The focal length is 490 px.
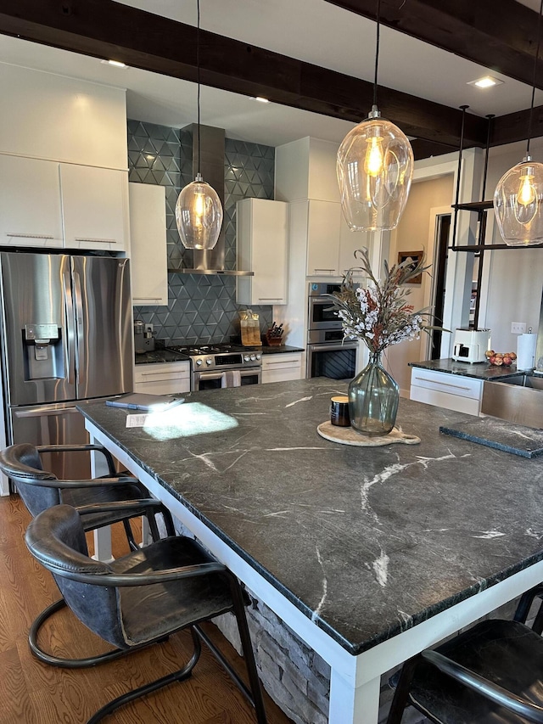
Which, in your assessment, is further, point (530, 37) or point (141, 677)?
point (530, 37)

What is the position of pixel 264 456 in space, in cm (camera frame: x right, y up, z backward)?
(-3, -35, -184)

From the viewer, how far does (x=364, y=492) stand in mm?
1509

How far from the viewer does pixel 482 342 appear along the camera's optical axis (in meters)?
3.95

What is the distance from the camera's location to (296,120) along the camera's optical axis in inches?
162

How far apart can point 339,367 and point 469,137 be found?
241 cm

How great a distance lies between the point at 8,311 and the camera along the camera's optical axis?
3.26 m

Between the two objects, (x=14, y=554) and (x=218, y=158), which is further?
(x=218, y=158)

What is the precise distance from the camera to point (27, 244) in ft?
11.0

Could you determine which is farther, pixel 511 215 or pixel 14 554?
pixel 14 554

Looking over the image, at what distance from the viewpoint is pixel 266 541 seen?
47.4 inches

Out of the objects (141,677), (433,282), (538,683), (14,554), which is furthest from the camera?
(433,282)

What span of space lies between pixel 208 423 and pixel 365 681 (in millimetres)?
1421

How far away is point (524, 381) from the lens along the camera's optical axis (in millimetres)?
3615

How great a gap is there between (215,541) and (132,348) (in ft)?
8.76

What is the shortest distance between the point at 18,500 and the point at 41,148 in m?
2.44

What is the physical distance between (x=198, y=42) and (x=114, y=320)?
189 centimetres

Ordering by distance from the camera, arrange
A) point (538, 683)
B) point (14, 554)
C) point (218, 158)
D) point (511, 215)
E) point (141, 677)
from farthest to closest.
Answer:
point (218, 158) > point (14, 554) > point (511, 215) > point (141, 677) > point (538, 683)

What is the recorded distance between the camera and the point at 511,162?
195 inches

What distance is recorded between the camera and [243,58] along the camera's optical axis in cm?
291

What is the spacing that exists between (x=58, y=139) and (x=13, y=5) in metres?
1.16

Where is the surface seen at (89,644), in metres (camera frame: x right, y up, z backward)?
(-0.78, -1.20, -2.09)

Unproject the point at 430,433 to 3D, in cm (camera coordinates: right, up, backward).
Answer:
(69, -31, -213)
